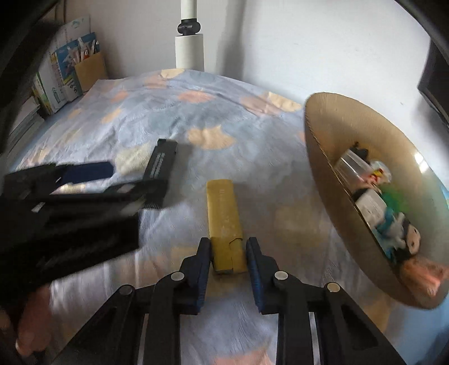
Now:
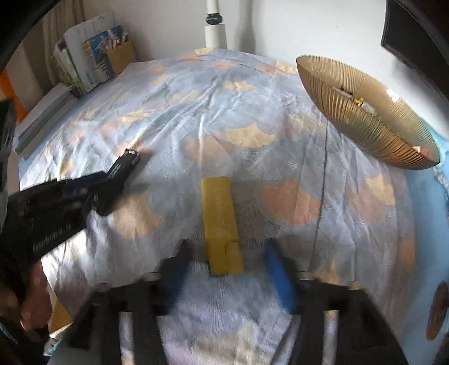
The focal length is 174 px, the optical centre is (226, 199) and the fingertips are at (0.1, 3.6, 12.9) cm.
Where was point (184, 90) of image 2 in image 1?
[133, 143]
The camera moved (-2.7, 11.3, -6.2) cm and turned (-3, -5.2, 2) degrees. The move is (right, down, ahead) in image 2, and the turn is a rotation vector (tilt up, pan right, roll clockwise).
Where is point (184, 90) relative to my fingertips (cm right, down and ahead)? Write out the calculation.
Same point in image 1: (133, 143)
Lens distortion: too large to triangulate
Depth by eye ≈ 24.9 cm
Right of the camera ≈ -7.2 cm
Down from the camera ≈ -18.6 cm
From the fingertips = (right, down, depth) - fingertips = (-7.2, -18.6, 24.9) - (0.1, 3.6, 12.9) = (-7.3, -22.2, 12.0) cm
Between the fingers? no
